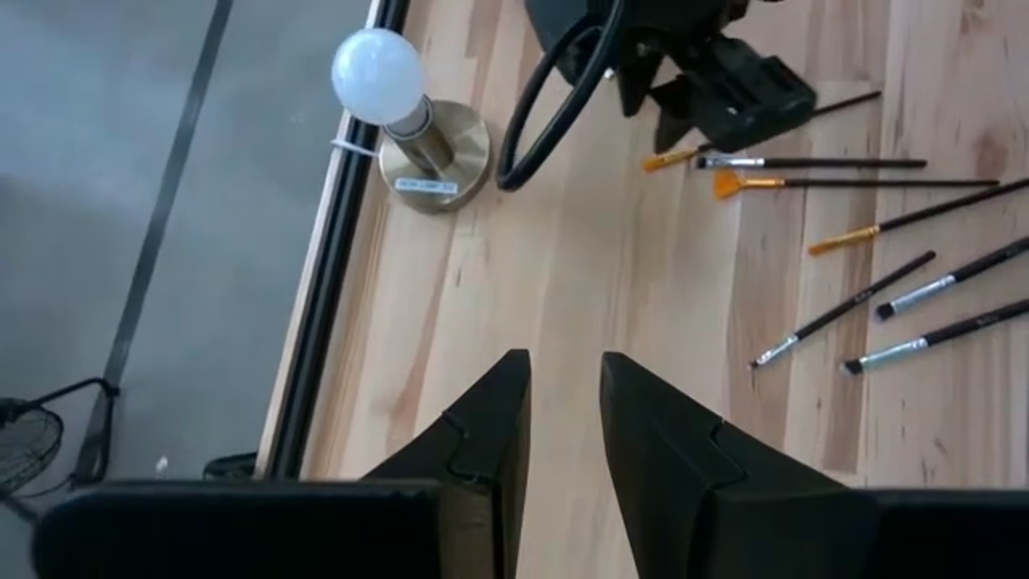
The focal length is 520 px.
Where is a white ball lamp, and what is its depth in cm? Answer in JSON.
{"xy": [434, 155], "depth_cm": 41.0}
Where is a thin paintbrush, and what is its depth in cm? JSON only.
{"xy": [852, 238], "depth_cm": 35.6}
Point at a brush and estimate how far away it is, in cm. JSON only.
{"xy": [848, 367], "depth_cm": 34.2}
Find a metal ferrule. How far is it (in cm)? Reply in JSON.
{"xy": [902, 351], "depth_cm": 33.6}
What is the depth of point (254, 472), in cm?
42.9
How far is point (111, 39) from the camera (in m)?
1.90
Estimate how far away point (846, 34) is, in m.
0.39
